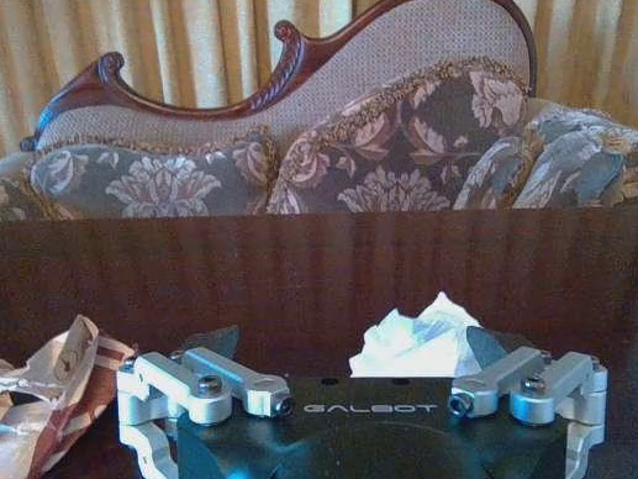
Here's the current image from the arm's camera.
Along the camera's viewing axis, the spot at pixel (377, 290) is 13.6in out.
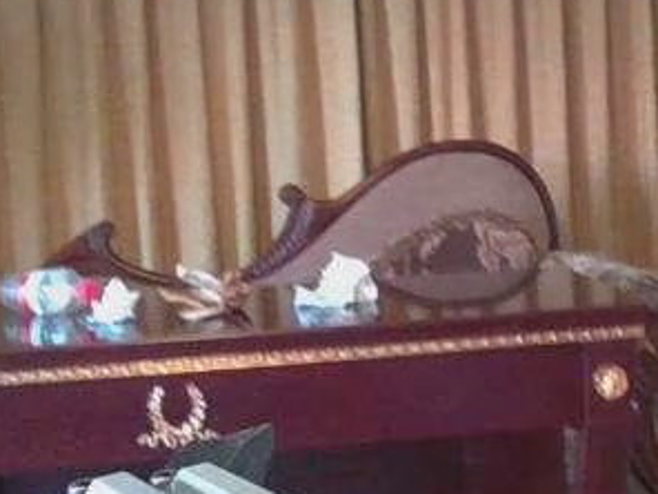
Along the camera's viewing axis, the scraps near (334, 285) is 47.2in out.
